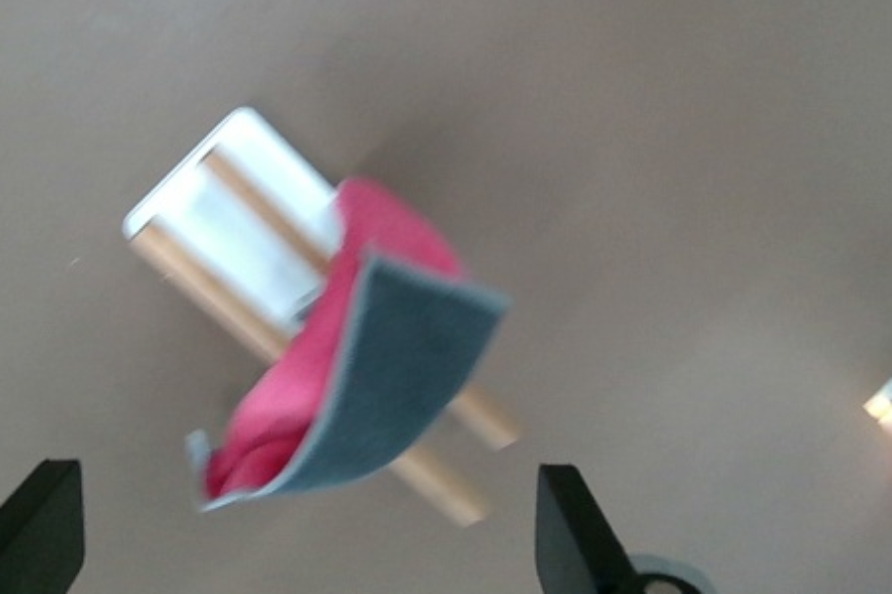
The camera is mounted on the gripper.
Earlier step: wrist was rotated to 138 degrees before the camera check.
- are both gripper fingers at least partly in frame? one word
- Yes
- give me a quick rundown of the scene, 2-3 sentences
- A pink and blue-grey cloth hangs over two light wooden rods fixed to a white base, on a plain grey-brown surface. Dark gripper fingers show at the bottom, and a small bright object is cut off at the right edge. The image is a bit blurry.
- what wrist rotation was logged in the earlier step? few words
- 138 degrees
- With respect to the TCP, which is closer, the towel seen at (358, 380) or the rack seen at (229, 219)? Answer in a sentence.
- Go with the towel.
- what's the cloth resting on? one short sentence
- The cloth is draped over two wooden rods attached to a white base.
